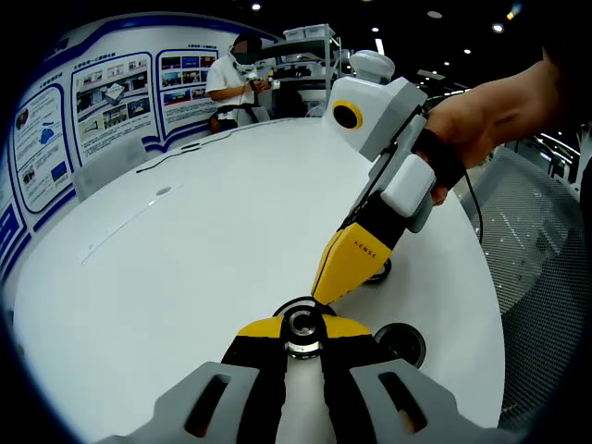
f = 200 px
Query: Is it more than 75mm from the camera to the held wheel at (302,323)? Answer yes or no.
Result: yes
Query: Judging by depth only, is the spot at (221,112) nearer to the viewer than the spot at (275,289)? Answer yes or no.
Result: no
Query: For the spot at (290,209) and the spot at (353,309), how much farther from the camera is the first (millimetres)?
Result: around 129mm
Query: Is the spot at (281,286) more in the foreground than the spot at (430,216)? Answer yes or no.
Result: yes
